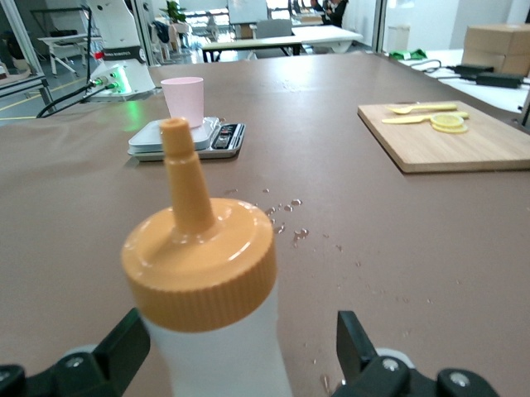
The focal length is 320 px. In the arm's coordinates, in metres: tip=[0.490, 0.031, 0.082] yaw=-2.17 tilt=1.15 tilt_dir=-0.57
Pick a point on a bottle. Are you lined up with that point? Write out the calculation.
Bottle: pixel (199, 260)
Spot straight below the gripper: below the image
Gap right in the image ~ -0.004 m
Gap up in the image ~ -0.039 m (as if seen from straight overhead; perspective puts the point's pixel above the landing spot)
Image right, in the arm's axes = (cos(yaw), sin(yaw)) = (cos(-2.17), sin(-2.17)) = (-0.564, -0.826)
Image up, in the arm's axes = (-sin(yaw), cos(yaw)) = (0.826, -0.564)
Move = gap right * image right + gap up * image up = -0.004 * (-0.564, -0.826) + (-0.039) * (0.826, -0.564) = (-0.030, 0.025) m
Target = tip + move = (0.490, 0.031) + (-0.030, 0.025) = (0.460, 0.056) m
Length of the move = sqrt((-0.030)**2 + 0.025**2) = 0.039 m
Lined up (within 0.02 m)? 0.039 >= 0.02, so no
